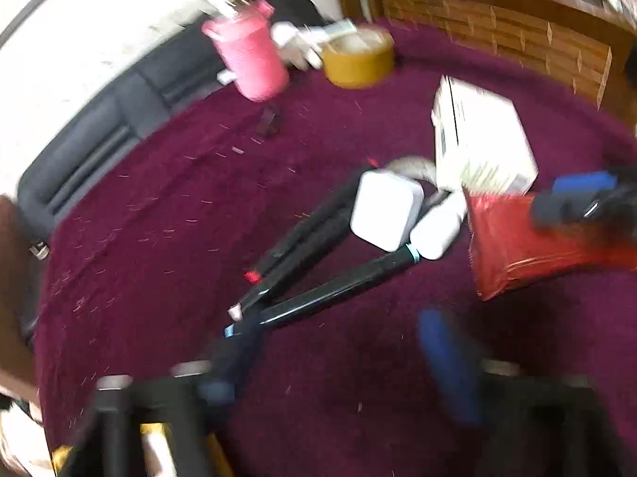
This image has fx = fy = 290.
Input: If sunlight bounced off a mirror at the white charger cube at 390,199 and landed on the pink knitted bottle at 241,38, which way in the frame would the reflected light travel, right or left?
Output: left
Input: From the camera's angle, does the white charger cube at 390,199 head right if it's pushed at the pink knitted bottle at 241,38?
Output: no
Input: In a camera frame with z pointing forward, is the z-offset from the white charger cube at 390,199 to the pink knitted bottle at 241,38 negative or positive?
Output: positive
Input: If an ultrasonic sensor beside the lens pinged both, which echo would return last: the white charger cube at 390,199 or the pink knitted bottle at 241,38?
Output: the pink knitted bottle
